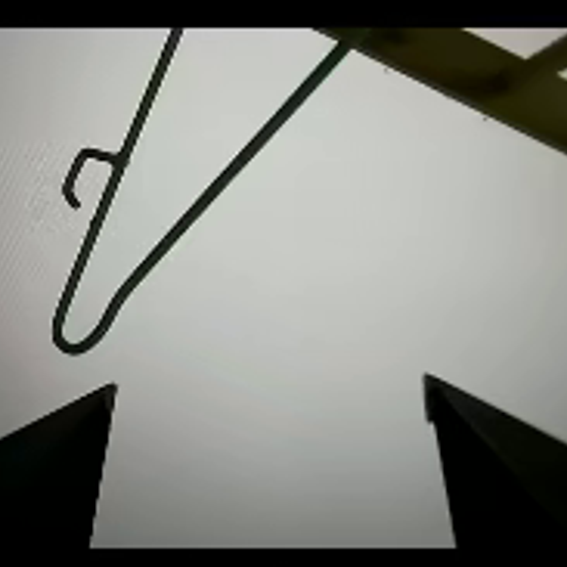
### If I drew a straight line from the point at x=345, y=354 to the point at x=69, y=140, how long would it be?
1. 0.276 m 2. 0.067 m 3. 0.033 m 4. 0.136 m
4

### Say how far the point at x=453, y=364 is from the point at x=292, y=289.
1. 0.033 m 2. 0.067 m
2

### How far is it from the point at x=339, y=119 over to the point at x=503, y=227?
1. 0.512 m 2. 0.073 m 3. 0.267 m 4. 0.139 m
2

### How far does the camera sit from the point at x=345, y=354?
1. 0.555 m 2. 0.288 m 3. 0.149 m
2

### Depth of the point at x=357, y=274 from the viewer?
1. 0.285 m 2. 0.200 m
1

